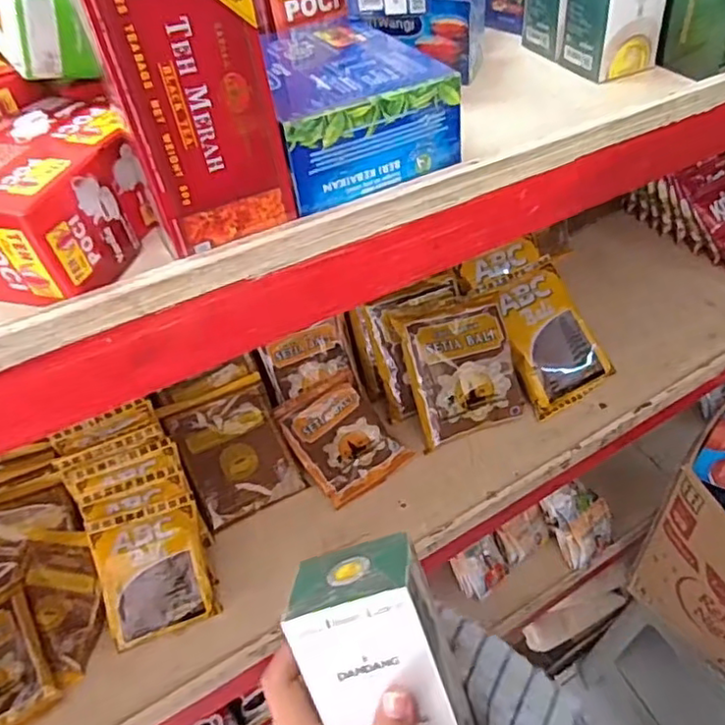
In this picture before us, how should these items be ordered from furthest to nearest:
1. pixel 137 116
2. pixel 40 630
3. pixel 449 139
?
pixel 40 630 → pixel 449 139 → pixel 137 116

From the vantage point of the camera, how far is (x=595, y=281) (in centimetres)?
89.4

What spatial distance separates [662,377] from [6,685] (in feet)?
2.48

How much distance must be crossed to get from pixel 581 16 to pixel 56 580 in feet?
2.22

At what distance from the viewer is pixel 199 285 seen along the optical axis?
0.33 metres

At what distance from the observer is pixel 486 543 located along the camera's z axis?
3.209 feet

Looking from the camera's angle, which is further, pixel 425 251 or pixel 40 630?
pixel 40 630

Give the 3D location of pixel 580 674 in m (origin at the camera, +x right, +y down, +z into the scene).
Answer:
(0.483, 0.688, 1.338)

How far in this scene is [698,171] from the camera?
2.946ft

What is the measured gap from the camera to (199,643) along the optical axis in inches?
24.03

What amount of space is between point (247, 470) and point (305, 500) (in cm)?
7.1

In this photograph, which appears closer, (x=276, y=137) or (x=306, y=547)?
(x=276, y=137)

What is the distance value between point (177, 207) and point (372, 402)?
499 mm

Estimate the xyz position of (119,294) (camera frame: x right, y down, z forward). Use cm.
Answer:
(-11.3, -3.3, 31.4)

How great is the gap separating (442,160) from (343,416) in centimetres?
41.1

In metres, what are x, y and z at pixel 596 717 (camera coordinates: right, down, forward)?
(0.489, 0.738, 1.257)

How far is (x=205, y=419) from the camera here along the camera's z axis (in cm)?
71.1

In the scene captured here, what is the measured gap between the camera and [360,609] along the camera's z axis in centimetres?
28.7

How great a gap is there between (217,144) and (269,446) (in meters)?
0.46

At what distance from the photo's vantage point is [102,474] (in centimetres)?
65.4

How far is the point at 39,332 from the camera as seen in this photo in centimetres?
30.6

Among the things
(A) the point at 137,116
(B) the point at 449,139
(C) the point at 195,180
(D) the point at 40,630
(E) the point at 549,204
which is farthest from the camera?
(D) the point at 40,630

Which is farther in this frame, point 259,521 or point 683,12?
point 259,521
